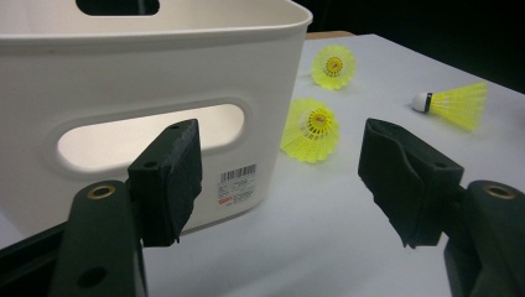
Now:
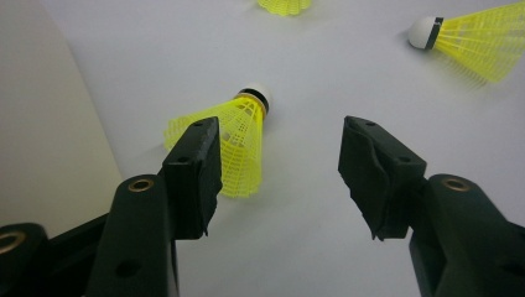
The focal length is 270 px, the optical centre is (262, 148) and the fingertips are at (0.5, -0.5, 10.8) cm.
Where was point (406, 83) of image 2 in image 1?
[416, 127]
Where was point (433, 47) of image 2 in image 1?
[430, 111]
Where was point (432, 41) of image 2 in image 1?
[428, 106]
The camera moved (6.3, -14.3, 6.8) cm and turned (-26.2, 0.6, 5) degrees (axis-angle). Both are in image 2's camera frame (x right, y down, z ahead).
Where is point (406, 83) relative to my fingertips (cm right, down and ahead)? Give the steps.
Match in image 1: (416, 127)
Lens distortion: small
Without the rotation = (416, 127) rotated by (26.2, -0.6, -5) degrees = (430, -28)
Shift in y = -28 - 83 = -111 px
Pixels from centre = -28 - 148 = -176 px
Depth = (focal length · move down - pixels from centre · move ahead) / shift = (270 · (-14.3) - (-176) · 6.8) / (-111) = (-3861 - (-1196.8)) / (-111) = -2664.2 / (-111) = 24.0 cm
Right of the camera ≈ 12.9 cm
Down from the camera ≈ -5.9 cm
Offset = (right, down, depth) - fingertips = (12.9, -5.9, 24.0) - (0.5, -0.5, 10.8) = (12.4, -5.4, 13.2) cm
Would the fingertips close on that exact spot? no
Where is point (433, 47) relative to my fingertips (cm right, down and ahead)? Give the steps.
Match in image 1: (430, 111)
Lens distortion: small
Without the rotation = (430, 111) rotated by (26.2, -0.6, -5) degrees = (450, -52)
Shift in y = -52 - 47 = -99 px
Pixels from centre = -52 - 148 = -200 px
Depth = (focal length · move down - pixels from centre · move ahead) / shift = (270 · (-14.3) - (-200) · 6.8) / (-99) = (-3861 - (-1360)) / (-99) = -2501 / (-99) = 25.3 cm
Right of the camera ≈ 16.3 cm
Down from the camera ≈ -9.6 cm
Offset = (right, down, depth) - fingertips = (16.3, -9.6, 25.3) - (0.5, -0.5, 10.8) = (15.8, -9.1, 14.5) cm
Would the fingertips close on that exact spot? no
